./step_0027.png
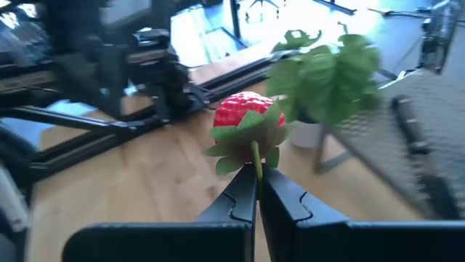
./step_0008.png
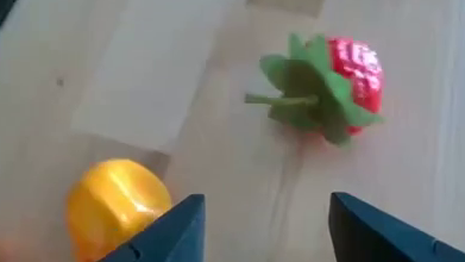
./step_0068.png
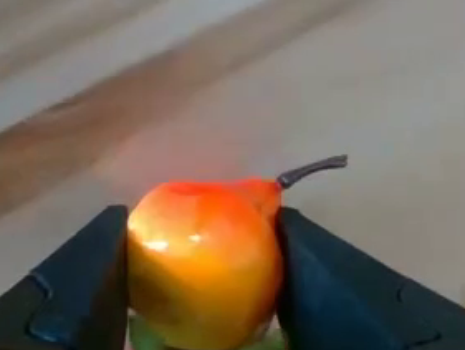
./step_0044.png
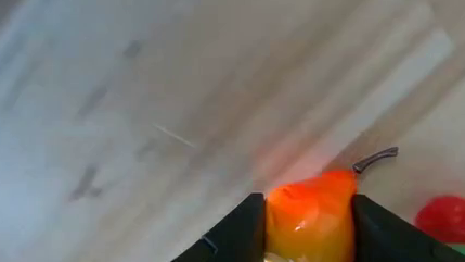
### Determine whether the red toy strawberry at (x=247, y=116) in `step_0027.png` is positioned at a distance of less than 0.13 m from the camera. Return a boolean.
True

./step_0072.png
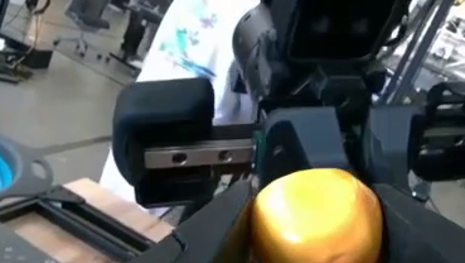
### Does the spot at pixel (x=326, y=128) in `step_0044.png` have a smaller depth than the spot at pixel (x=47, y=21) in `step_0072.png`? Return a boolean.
True

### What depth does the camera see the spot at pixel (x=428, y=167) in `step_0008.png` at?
Roughly 0.127 m.

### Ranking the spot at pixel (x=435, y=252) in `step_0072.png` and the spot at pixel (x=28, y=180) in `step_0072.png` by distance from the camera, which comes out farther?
The spot at pixel (x=28, y=180) in `step_0072.png`.

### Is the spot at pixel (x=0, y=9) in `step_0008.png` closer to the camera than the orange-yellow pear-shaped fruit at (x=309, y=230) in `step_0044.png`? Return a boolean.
False

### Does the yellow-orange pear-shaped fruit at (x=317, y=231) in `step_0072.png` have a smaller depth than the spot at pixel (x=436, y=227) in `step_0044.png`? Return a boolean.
True

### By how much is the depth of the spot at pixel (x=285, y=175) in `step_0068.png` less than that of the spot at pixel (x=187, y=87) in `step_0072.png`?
0.048 m.

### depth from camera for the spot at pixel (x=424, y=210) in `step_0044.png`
Roughly 0.115 m.

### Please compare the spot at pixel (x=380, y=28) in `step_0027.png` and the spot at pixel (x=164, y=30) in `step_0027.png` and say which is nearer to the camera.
The spot at pixel (x=164, y=30) in `step_0027.png`.

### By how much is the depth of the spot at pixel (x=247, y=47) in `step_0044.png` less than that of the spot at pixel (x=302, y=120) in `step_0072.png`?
0.075 m.

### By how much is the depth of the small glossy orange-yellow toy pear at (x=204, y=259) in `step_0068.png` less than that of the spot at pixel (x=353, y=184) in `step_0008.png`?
0.040 m.

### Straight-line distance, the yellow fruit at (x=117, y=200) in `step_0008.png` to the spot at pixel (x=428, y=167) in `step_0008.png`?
Roughly 0.100 m.

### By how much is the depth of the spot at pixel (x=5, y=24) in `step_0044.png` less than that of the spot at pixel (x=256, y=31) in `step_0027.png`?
2.638 m.

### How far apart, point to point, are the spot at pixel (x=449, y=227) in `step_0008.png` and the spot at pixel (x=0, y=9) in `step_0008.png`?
Roughly 0.197 m.

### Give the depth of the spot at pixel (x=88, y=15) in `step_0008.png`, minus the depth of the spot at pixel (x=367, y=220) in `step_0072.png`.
0.082 m.

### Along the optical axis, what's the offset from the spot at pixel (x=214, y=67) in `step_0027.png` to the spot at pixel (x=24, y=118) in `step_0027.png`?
Roughly -0.305 m.

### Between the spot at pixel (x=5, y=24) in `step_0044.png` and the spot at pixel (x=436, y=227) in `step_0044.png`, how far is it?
Roughly 0.129 m.

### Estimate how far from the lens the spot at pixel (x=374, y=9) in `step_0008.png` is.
Roughly 0.154 m.

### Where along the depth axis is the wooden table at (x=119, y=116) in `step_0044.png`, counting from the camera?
Roughly 0.096 m.

